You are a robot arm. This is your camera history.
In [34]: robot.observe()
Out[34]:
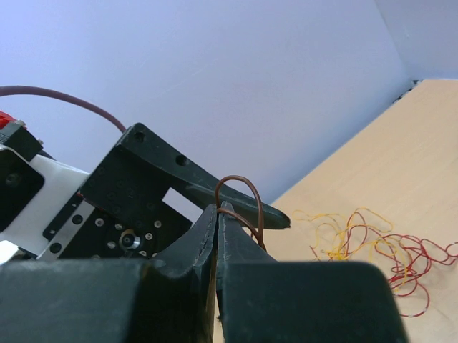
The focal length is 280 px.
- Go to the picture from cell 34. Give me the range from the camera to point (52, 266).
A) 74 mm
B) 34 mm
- B
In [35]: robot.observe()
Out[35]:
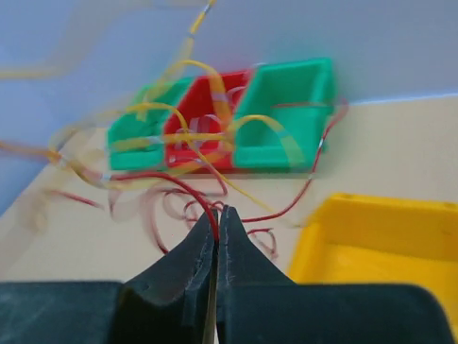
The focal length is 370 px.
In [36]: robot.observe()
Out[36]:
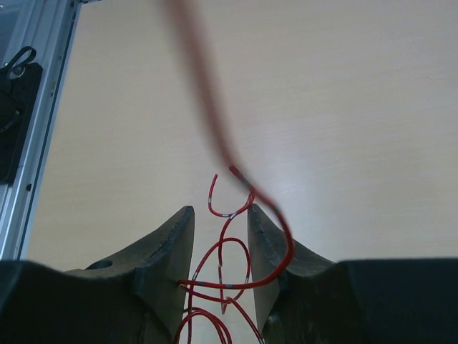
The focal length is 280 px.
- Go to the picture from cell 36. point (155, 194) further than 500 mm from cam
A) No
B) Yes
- A
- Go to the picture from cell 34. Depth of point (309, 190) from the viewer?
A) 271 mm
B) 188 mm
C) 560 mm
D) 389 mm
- C
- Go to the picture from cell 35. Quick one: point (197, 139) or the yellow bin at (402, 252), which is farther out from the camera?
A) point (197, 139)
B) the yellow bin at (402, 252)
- A
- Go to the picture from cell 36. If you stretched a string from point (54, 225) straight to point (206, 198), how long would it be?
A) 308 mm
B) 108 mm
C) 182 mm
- C
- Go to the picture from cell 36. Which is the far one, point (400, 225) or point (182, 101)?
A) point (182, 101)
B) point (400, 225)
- A
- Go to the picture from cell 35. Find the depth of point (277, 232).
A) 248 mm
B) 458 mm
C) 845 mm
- B
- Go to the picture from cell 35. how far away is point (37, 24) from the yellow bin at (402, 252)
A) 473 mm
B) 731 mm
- B
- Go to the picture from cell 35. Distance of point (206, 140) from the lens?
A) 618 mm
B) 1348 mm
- A
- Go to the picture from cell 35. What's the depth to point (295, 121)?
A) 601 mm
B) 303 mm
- A
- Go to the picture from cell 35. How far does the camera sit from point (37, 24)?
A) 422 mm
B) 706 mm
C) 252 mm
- B
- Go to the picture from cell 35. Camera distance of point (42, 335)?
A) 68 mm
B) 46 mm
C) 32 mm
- C
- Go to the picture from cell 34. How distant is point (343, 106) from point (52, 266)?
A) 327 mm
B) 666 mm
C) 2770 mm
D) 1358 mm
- B
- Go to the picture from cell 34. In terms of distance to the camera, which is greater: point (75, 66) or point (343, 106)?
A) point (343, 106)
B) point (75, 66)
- A
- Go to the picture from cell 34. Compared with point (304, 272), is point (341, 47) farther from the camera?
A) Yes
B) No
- A
